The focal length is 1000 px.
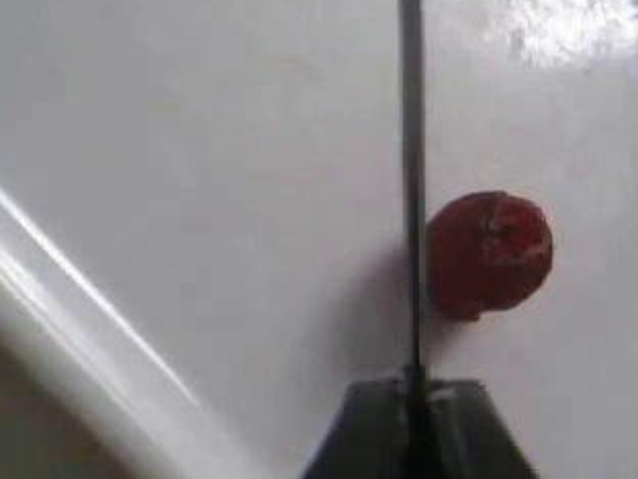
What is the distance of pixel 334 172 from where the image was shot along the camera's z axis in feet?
0.656

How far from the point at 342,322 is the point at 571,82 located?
8.9 cm

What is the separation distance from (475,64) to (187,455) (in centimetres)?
10.7

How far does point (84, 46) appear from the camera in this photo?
179mm

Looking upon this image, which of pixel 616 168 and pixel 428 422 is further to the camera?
pixel 616 168

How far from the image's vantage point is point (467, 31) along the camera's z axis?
22.4 centimetres

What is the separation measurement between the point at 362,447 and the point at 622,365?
150 mm

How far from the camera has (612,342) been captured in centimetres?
23.2

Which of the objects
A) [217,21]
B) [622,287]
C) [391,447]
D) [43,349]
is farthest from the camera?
[622,287]

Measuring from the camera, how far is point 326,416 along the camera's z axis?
0.628 feet

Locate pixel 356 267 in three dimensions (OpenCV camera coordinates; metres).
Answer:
(0.008, 0.005, 0.200)

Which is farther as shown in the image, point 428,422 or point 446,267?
point 446,267

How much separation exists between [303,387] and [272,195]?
0.036 meters

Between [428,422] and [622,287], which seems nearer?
[428,422]

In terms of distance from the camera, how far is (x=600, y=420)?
0.226 m

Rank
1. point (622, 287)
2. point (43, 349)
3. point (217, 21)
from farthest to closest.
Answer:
point (622, 287) > point (217, 21) > point (43, 349)

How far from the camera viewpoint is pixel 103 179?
17.7 centimetres

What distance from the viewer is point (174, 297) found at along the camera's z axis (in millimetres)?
180

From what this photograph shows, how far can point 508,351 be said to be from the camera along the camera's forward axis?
216 mm

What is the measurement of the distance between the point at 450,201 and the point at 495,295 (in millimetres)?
21

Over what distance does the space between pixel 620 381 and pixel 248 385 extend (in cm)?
9.5

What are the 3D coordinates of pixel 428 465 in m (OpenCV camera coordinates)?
(0.011, 0.023, 0.101)

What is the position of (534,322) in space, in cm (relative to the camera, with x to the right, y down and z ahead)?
(4.8, 1.8, 22.1)
